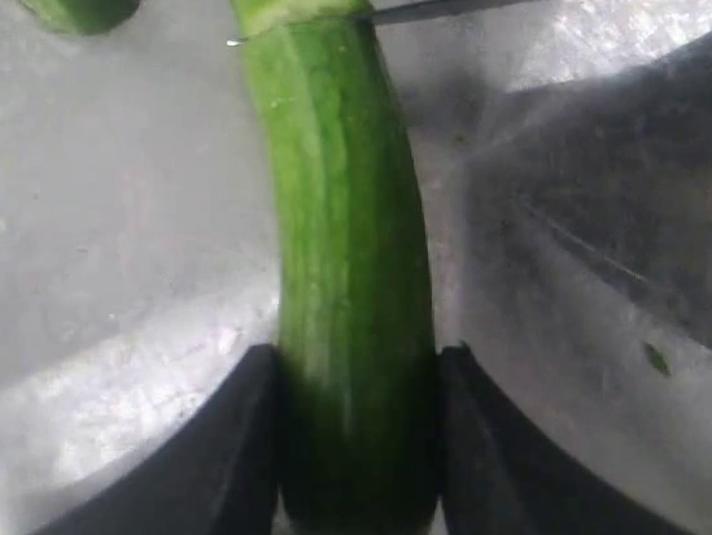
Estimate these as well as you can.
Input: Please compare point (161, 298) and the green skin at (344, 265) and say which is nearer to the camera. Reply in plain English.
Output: Between point (161, 298) and the green skin at (344, 265), the one that comes first in depth is the green skin at (344, 265).
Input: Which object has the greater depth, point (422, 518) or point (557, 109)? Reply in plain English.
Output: Looking at point (422, 518) and point (557, 109), the one further back is point (557, 109).
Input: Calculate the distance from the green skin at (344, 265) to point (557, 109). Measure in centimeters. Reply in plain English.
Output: Going straight from the green skin at (344, 265) to point (557, 109) covers 7.4 cm.
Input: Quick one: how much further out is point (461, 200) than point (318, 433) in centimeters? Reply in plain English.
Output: Point (461, 200) is farther from the camera than point (318, 433) by 3.7 cm.
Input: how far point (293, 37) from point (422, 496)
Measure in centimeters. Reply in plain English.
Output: Point (293, 37) and point (422, 496) sit about 8.0 cm from each other.
